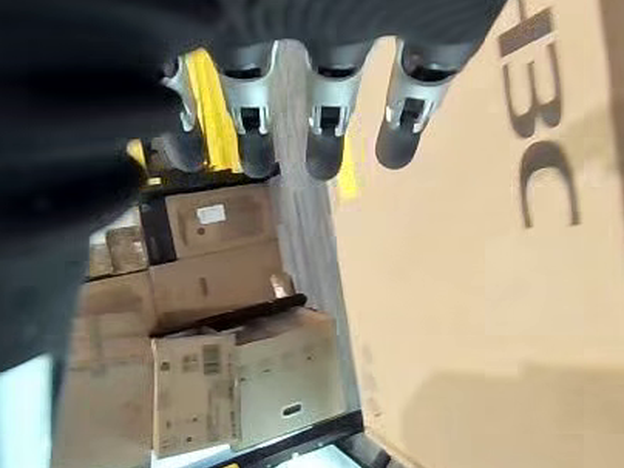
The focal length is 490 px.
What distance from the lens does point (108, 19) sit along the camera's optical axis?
50mm

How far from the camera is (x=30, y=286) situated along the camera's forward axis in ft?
0.205

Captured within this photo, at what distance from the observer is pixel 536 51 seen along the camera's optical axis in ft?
0.909

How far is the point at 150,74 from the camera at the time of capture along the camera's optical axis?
6.0 centimetres

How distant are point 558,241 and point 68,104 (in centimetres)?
29.3

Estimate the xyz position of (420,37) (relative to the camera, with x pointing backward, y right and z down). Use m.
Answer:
(-0.103, 0.022, -0.040)

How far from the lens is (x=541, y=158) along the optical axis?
28.9cm

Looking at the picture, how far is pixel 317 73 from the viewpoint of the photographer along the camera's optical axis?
0.135 metres

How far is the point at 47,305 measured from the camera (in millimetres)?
69

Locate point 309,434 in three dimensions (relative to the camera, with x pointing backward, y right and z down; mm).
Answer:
(-883, -6, 362)

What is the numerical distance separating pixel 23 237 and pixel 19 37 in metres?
0.023

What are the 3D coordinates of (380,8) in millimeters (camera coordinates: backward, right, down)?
(-86, 12, -39)

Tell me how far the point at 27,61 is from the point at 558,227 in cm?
29.6

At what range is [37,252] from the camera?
0.058m

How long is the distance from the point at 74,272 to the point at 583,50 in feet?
0.886

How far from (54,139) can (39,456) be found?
68mm

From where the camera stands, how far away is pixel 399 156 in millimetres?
188

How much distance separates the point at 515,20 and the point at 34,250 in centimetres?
29.2
